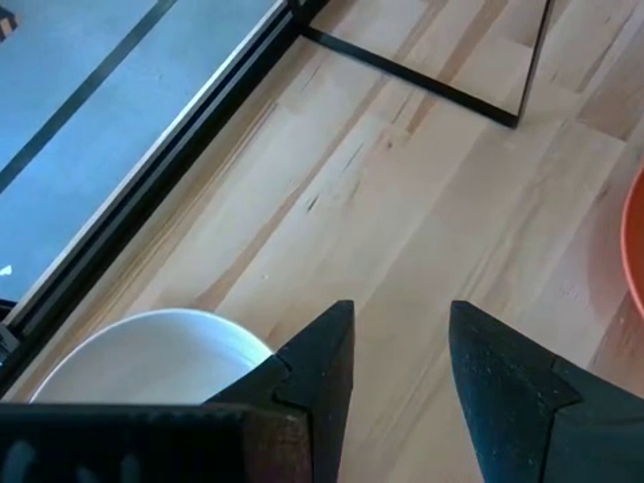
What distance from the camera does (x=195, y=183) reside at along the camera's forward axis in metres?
0.360

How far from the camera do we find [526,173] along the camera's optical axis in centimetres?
29.5

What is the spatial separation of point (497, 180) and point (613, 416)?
0.271m

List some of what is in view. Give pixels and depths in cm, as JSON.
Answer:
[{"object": "slatted bench", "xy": [446, 201], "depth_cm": 30.3}, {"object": "round white plate", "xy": [137, 356], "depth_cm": 32.2}]

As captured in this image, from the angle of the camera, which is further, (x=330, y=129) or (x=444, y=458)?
(x=330, y=129)

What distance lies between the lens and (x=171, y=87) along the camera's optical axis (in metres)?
1.621

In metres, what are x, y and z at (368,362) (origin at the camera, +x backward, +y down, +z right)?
(-0.279, 0.079, 0.030)

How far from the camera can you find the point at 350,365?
95 millimetres

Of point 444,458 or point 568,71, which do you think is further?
point 568,71

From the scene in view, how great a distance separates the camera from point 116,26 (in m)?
1.808

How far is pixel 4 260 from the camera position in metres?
1.532

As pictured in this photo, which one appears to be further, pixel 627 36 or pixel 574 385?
pixel 627 36

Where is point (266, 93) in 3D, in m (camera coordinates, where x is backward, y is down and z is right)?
(-0.374, -0.125, -0.046)

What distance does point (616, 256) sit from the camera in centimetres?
26.1

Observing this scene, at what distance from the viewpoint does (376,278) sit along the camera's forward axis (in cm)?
29.7

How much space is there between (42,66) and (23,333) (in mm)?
1883

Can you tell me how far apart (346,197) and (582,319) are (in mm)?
179

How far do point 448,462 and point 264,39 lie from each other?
13.84 inches
